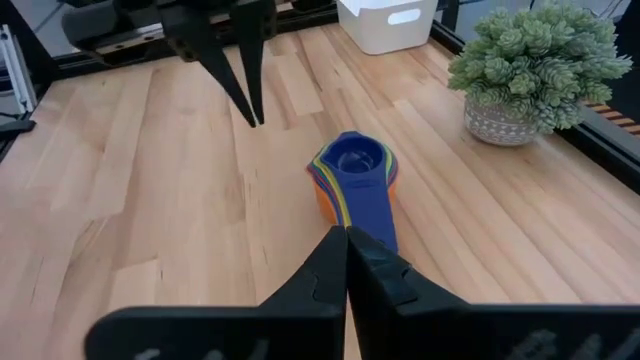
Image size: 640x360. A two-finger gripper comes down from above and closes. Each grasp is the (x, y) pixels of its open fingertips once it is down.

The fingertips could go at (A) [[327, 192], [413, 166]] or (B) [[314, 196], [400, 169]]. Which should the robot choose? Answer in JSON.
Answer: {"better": "B", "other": "finger_hits_object"}

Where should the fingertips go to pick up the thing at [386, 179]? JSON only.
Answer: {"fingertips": [[321, 209], [406, 175]]}

